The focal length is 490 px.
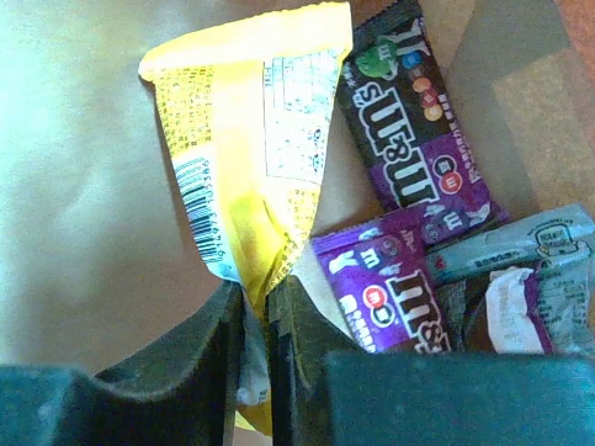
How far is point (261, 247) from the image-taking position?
12.3 cm

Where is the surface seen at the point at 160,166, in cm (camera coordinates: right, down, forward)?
(-5.0, -2.0, 17.5)

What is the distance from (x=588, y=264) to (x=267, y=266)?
0.187 metres

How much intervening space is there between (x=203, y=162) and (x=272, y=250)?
0.030 m

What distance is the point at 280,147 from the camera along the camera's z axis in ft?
0.414

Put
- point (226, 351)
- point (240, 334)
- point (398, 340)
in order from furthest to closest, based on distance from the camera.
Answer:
1. point (398, 340)
2. point (240, 334)
3. point (226, 351)

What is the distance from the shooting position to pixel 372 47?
0.864ft

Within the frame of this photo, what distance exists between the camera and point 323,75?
0.440 ft

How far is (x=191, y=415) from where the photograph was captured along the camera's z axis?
0.057 meters

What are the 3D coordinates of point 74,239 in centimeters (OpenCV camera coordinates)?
(-6.8, 0.5, 14.6)

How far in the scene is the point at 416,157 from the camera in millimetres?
262

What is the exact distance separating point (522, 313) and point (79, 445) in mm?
247

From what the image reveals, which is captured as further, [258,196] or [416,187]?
[416,187]

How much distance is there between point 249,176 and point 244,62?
1.33 inches

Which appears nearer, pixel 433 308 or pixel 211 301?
pixel 211 301

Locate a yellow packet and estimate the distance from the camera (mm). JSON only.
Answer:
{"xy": [254, 150], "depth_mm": 125}

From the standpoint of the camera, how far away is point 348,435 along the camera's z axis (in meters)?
0.034

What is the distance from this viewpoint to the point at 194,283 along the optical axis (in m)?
0.182
